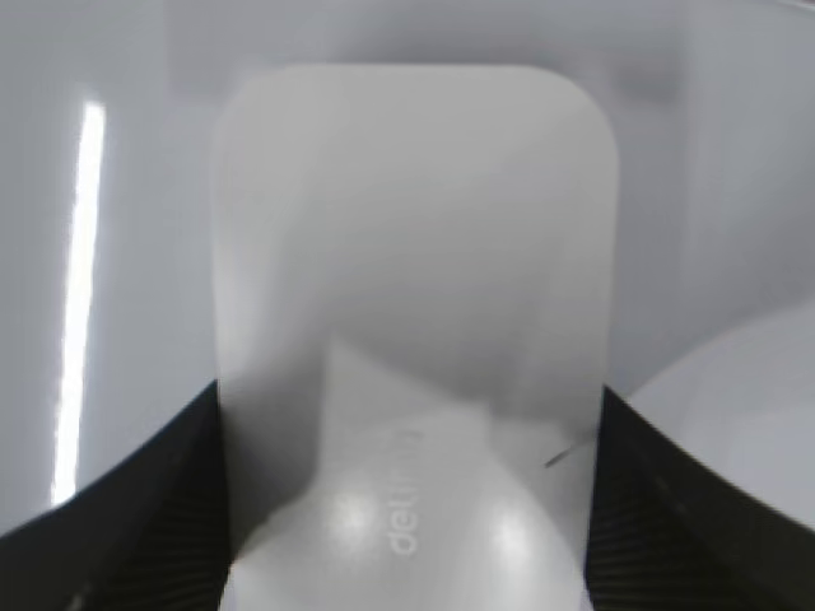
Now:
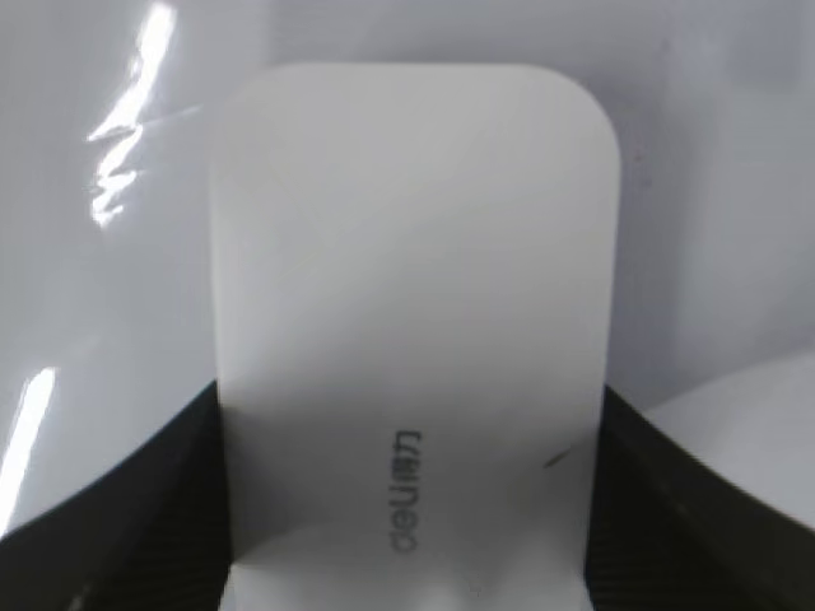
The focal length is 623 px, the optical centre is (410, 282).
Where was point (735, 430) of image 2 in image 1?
hidden
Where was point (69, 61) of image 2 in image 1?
out of view
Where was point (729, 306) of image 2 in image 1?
[106, 395]
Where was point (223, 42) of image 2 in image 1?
out of view
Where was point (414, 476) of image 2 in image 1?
moved
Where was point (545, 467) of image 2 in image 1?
moved
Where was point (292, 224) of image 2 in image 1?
out of view
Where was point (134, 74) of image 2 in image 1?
out of view
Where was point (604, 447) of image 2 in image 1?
on the gripper
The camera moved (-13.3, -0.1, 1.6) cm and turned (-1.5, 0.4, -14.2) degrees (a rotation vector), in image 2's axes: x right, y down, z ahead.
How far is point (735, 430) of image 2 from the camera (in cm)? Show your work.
In image 1: hidden, so can't triangulate
Estimated depth ≈ 12.9 cm
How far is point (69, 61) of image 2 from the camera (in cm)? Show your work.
In image 1: out of view, so can't triangulate
Estimated depth ≈ 13.1 cm
